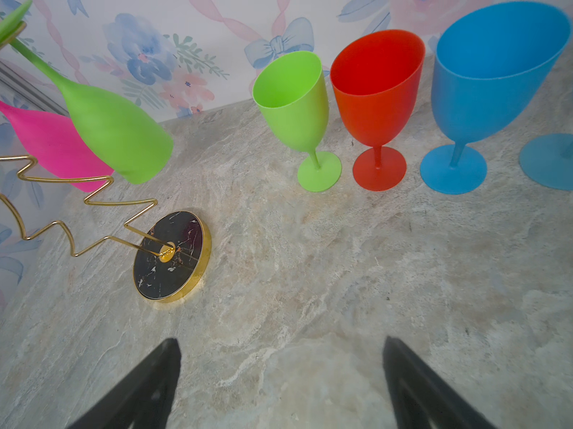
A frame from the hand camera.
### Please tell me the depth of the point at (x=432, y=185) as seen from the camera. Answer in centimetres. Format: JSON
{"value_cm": 33.0}

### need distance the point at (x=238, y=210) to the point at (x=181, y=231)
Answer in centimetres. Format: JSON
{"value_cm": 10.9}

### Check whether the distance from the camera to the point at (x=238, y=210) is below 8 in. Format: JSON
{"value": false}

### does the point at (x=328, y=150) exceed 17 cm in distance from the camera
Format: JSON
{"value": true}

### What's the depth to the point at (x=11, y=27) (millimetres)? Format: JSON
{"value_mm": 193}

